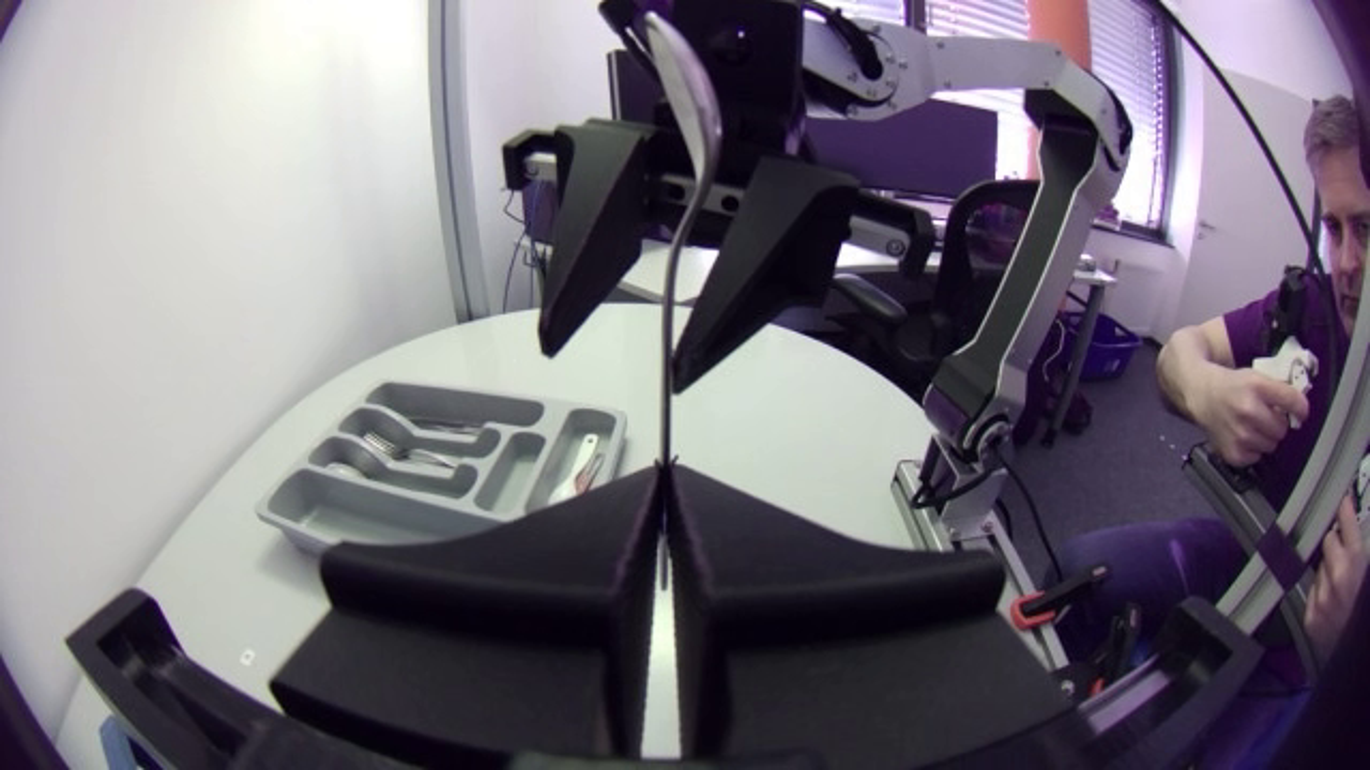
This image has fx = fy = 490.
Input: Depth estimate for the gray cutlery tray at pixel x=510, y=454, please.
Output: 50 centimetres
